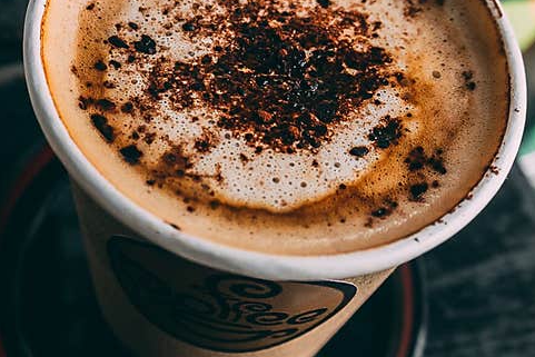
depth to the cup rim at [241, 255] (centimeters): 16
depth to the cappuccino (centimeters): 19
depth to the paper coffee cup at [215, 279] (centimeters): 17
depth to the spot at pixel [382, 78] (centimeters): 20
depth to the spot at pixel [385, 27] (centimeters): 20
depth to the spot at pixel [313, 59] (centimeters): 20
